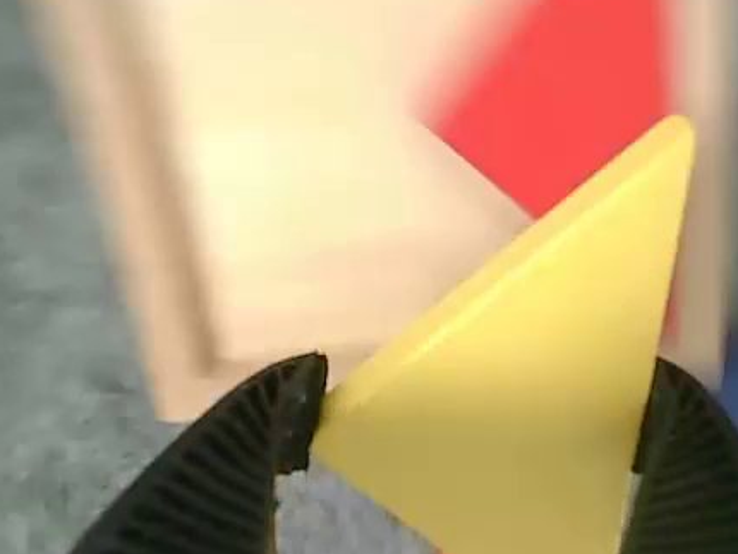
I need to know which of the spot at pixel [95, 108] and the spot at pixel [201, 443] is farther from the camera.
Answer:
The spot at pixel [95, 108], I'd say.
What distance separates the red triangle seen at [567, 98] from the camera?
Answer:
It's 0.152 m away.
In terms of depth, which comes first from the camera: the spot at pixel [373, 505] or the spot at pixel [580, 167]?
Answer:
It looks like the spot at pixel [580, 167] is nearer.
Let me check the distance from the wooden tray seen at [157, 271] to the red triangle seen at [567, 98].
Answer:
About 0.093 m apart.
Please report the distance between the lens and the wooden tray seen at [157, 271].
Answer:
Close to 0.170 m.
